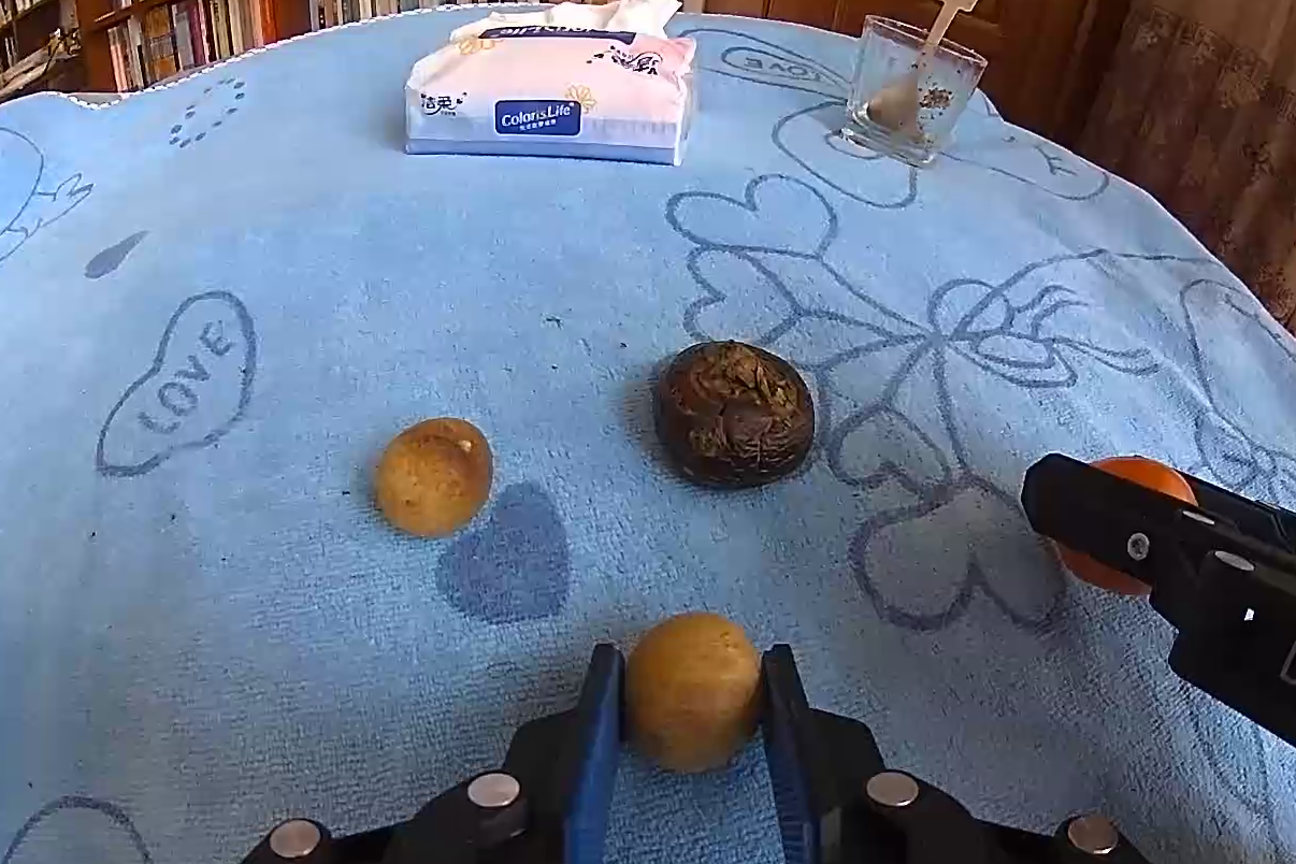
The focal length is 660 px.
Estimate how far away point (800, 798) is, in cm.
8.0
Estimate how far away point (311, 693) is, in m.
0.12
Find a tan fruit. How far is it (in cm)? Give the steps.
Location: (692, 706)
Opposite edges: (627, 692), (759, 692)
Size in the image = 759 - 627 = 132 px
Physical size ~ 2.3 cm
Depth = focal length * physical size / size in the image = 660 * 2.3 / 132 = 11.5 cm
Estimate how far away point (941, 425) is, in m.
0.19
